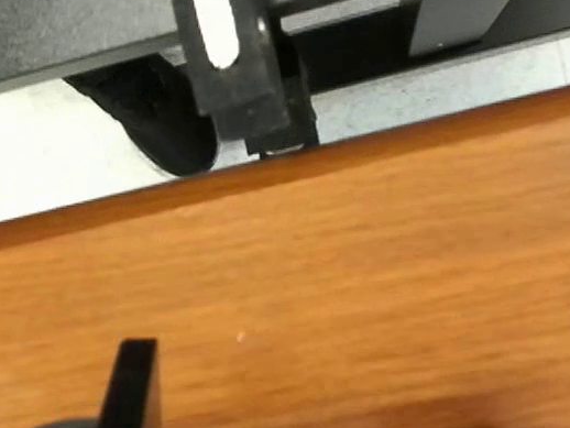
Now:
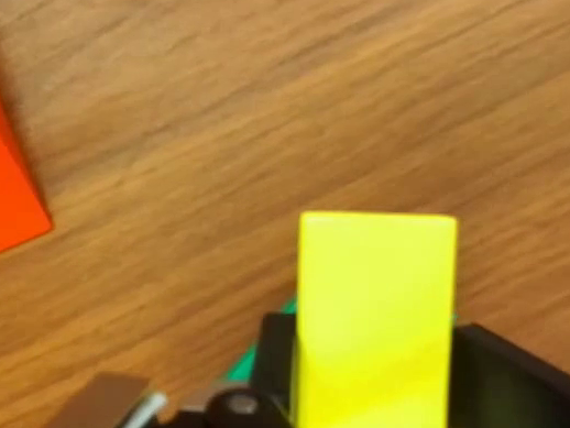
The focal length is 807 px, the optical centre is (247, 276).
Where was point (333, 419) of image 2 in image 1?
out of view
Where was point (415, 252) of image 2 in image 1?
out of view
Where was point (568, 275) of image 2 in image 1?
out of view
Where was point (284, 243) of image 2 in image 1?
out of view
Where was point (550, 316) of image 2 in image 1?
out of view
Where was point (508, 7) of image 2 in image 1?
out of view
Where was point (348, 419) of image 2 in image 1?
out of view
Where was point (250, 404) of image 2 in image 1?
on the gripper
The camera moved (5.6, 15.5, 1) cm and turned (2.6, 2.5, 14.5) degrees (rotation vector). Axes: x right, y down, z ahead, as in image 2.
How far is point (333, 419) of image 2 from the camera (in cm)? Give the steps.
Match in image 1: out of view, so can't triangulate
Estimated depth ≈ 16.0 cm
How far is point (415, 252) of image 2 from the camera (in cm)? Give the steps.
Match in image 1: out of view, so can't triangulate
Estimated depth ≈ 15.6 cm
